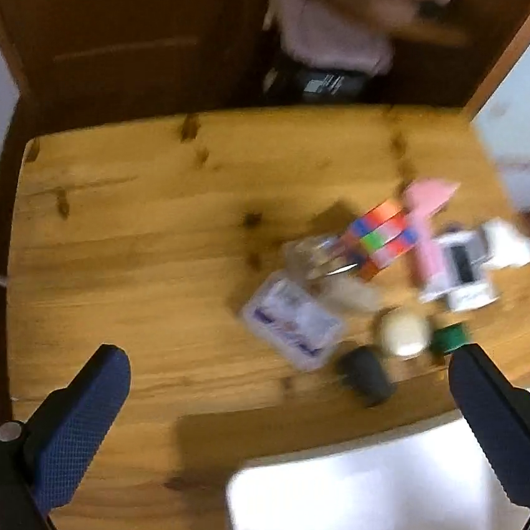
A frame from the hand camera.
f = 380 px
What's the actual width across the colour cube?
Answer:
about 6.8 cm
